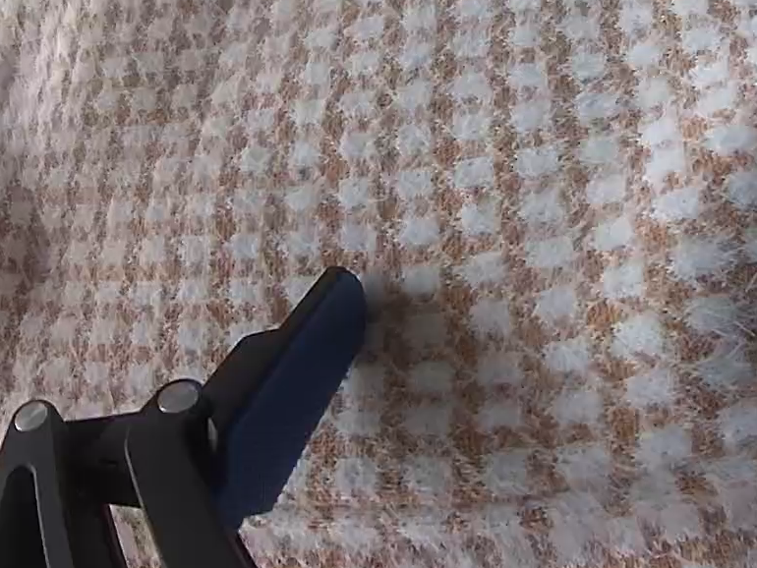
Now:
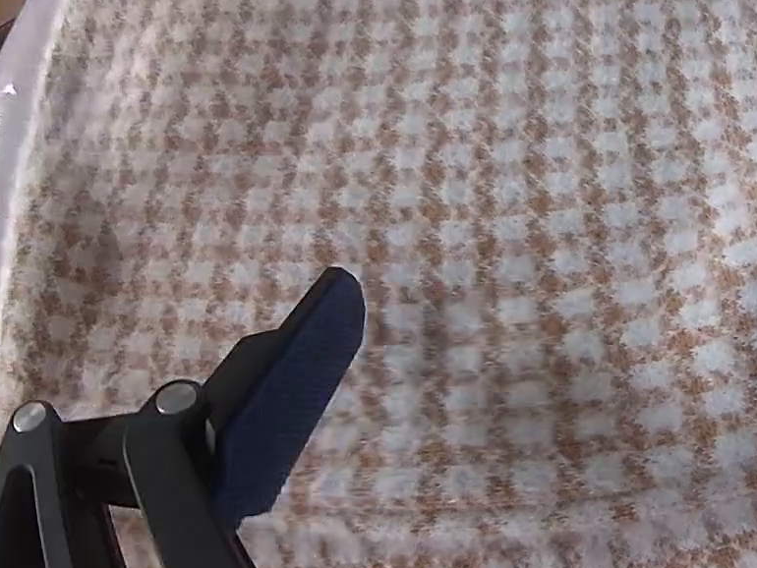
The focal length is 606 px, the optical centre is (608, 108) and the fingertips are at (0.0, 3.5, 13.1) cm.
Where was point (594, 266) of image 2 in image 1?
[505, 224]
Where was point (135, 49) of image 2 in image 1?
[58, 29]
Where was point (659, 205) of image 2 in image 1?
[582, 148]
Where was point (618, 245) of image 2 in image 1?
[533, 197]
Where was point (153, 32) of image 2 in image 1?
[73, 9]
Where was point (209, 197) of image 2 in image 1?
[121, 172]
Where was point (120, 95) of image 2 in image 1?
[46, 78]
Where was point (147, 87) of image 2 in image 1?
[68, 66]
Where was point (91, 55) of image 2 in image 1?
[23, 41]
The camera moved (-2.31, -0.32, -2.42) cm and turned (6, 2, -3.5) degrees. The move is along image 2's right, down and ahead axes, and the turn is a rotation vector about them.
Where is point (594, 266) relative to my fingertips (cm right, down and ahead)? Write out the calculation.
Match in image 1: (505, 224)
Lens distortion: small
Corrected for the turn = (505, 224) rotated by (-6, -2, 3.5) degrees = (471, 285)
Parallax in x = 471 - 594 = -123 px
Pixels from centre = 471 - 608 = -137 px
Depth = (focal length × move right - pixels from centre × move ahead) / parallax = (606 × (-2.31) - (-137) × (-2.42)) / (-123) = (-1399.86 - 331.54) / (-123) = -1731.4 / (-123) = 14.1 cm
Right of the camera = (x - centre x) × depth / focal length = (594 - 608) × 14.1 / 606 = -0.3 cm
Down from the camera = (y - centre y) × depth / focal length = (266 - 108) × 14.1 / 606 = 3.7 cm
From the fingertips = (right, down, depth) - fingertips = (-0.3, 3.7, 14.1) - (0.0, 3.5, 13.1) = (-0.3, 0.2, 1.0) cm
Between the fingers? maybe
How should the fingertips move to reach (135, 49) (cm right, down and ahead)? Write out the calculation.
Match in image 1: (58, 29)
Lens distortion: too large to triangulate
Estimated depth ≈ 14.7 cm
Right of the camera ≈ -14.9 cm
Down from the camera ≈ -1.8 cm
From the fingertips = (right, down, depth) - fingertips = (-14.9, -1.8, 14.7) - (0.0, 3.5, 13.1) = (-14.9, -5.3, 1.6) cm
Between the fingers? no
